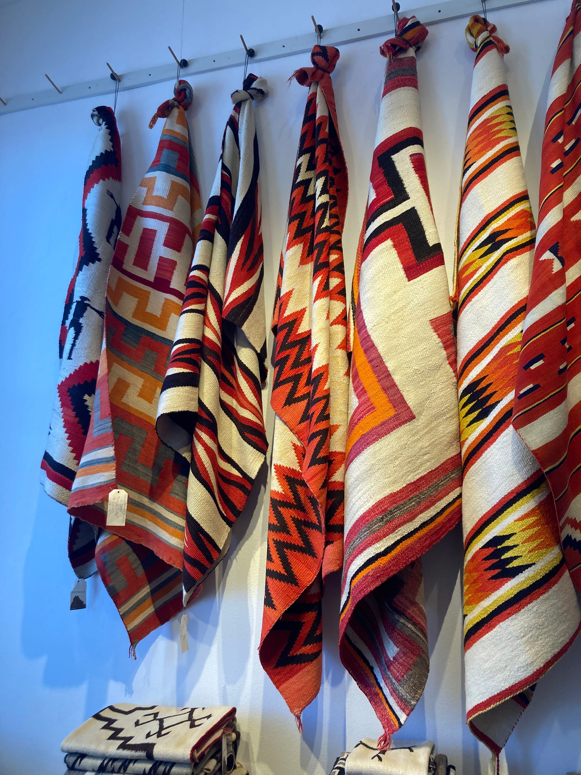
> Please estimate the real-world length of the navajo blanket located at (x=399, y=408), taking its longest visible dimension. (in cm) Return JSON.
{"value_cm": 144.5}
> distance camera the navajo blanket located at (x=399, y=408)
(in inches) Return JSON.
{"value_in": 63.1}
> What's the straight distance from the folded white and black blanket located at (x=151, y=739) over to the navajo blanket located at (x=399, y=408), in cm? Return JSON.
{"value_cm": 85.6}
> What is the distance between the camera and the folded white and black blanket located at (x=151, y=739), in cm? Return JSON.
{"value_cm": 166.3}
